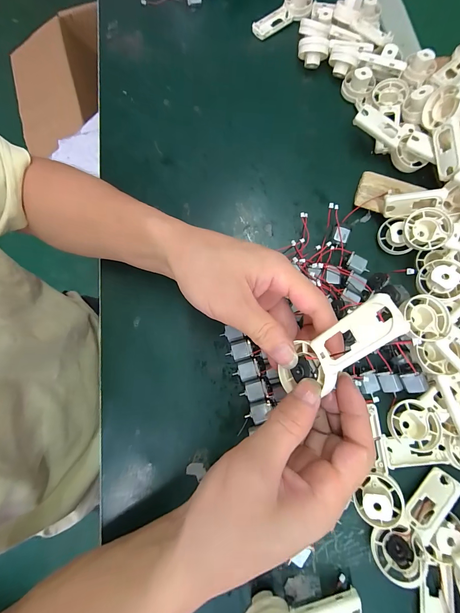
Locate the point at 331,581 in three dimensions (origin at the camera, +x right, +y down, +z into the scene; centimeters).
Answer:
(8.7, 23.0, 25.4)

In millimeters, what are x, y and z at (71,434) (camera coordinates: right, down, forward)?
(-178, 143, 353)

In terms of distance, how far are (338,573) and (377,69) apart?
1.780 ft

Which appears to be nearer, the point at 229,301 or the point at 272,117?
the point at 229,301

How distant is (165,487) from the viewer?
278 millimetres

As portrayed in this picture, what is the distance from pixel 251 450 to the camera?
0.536 feet

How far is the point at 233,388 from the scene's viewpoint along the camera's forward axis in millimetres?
288

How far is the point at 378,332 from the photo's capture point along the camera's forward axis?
149 mm

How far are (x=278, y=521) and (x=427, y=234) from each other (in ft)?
0.925

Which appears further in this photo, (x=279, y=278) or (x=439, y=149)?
(x=439, y=149)

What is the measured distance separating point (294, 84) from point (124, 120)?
8.85 inches

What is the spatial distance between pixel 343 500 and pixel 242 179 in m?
0.317

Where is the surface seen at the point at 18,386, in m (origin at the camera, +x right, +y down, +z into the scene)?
(-0.186, 0.069, 0.274)

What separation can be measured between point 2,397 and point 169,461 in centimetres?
15.3

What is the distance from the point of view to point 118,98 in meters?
0.362

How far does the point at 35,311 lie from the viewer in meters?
0.313

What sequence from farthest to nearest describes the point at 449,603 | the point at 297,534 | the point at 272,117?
the point at 272,117 → the point at 449,603 → the point at 297,534

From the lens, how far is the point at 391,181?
30.0 cm

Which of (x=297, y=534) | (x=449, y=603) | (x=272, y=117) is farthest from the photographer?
(x=272, y=117)

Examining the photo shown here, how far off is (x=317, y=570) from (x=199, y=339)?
0.732ft

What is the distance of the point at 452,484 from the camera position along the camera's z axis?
0.241 meters

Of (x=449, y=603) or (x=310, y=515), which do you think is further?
(x=449, y=603)

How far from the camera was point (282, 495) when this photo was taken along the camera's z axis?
0.158 meters
